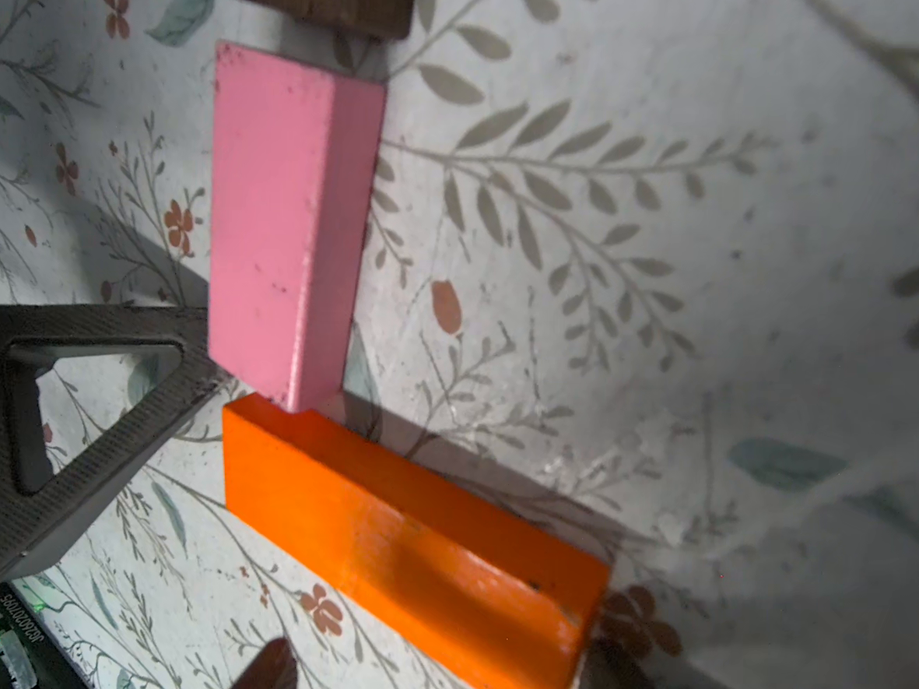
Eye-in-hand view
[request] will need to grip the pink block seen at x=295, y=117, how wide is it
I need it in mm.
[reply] Roughly 30 millimetres.
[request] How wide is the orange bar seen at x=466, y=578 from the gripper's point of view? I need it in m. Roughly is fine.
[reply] Roughly 0.03 metres.
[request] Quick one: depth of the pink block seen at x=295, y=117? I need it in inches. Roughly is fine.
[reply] Roughly 3 inches.
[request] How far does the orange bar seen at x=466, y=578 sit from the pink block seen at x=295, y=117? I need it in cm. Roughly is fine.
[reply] Roughly 8 centimetres.
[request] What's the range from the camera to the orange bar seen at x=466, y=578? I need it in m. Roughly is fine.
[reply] Roughly 0.09 metres.
